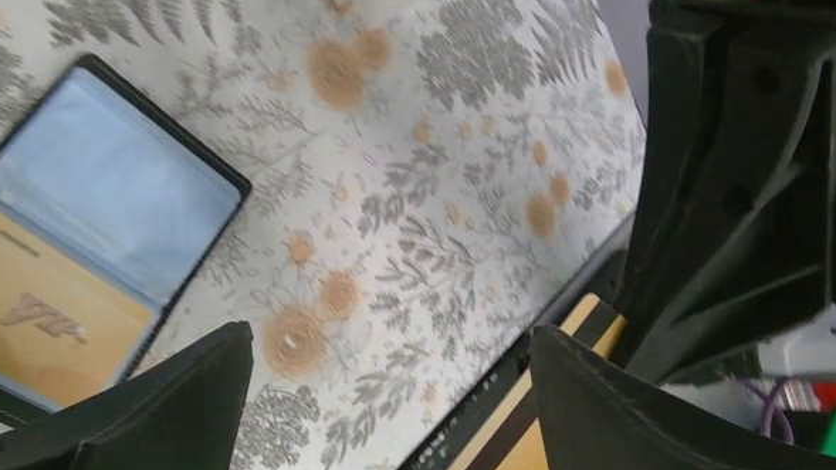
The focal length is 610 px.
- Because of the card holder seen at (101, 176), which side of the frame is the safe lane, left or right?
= right
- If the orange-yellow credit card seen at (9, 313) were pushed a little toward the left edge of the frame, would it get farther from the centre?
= yes
